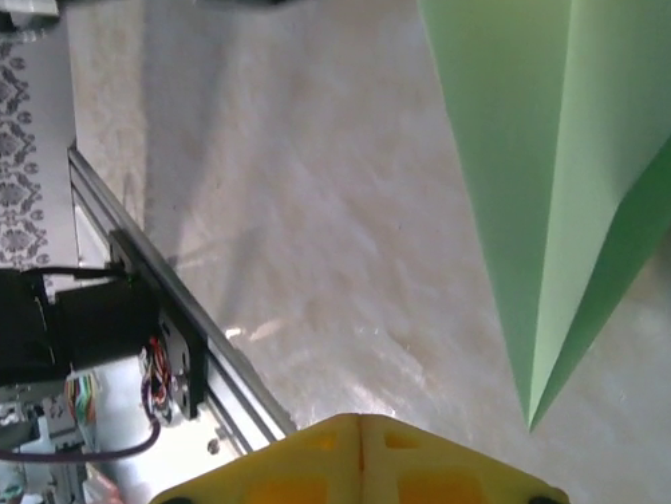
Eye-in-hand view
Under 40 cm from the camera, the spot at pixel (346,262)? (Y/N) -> Y
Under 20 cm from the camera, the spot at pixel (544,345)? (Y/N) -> Y
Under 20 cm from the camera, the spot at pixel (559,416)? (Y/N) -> Y
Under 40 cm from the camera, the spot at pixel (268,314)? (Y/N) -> Y
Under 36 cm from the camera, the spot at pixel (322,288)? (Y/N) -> Y
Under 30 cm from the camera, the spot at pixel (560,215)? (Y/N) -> Y
